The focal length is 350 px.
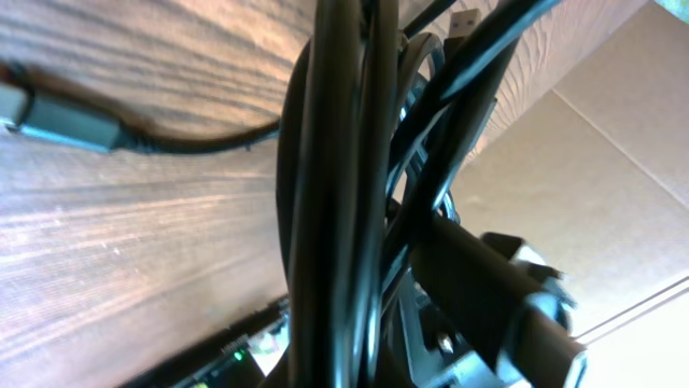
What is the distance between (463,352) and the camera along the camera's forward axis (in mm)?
160

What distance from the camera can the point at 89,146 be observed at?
3.77 inches

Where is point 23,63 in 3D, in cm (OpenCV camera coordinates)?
(-6.7, -2.7, 7.2)

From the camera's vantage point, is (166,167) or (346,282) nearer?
(346,282)

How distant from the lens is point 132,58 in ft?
0.285

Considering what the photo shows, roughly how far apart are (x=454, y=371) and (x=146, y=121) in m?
0.158

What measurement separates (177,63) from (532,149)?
79.3cm

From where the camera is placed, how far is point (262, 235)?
258mm

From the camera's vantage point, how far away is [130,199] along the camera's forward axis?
0.129 m

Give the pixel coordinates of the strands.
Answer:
(335,216)

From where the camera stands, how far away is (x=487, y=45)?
0.083m

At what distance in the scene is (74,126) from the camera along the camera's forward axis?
88mm

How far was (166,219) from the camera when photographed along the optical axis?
0.155 m

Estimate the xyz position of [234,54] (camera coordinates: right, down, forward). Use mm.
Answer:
(-34, -43, 107)

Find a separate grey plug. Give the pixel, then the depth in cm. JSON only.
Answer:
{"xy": [54, 122], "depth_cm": 8.4}

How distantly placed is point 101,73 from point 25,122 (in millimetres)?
20

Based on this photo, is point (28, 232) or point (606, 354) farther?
point (606, 354)

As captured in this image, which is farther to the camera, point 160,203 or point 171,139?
point 160,203

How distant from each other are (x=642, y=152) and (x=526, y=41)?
0.536 metres
